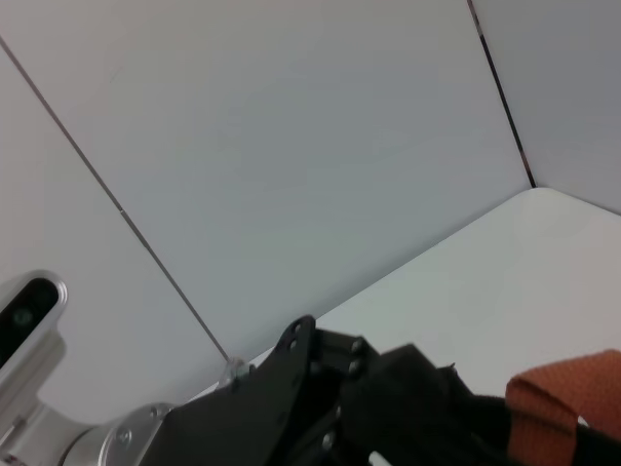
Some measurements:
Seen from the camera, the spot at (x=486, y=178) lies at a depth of 0.712 metres.
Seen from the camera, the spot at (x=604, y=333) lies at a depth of 0.477 metres.
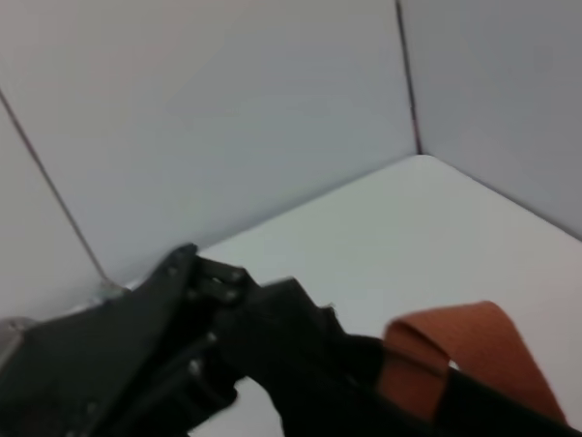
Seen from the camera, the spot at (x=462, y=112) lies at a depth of 0.586 metres.
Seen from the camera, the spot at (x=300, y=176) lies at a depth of 0.698 metres.
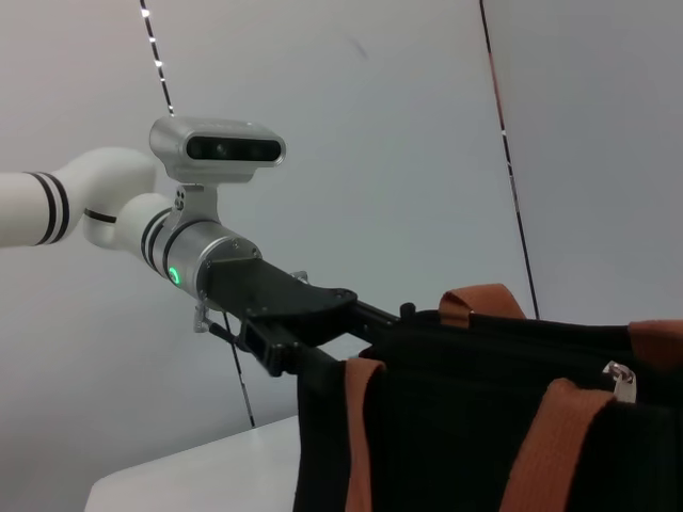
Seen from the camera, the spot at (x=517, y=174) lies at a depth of 0.824 metres.
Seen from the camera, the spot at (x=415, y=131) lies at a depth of 0.803 metres.
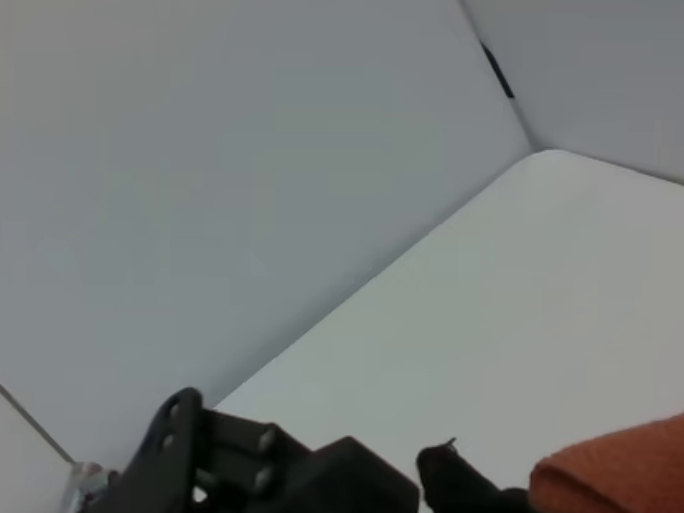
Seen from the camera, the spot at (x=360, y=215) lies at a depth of 0.709 metres.
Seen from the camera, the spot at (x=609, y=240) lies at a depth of 0.600 metres.
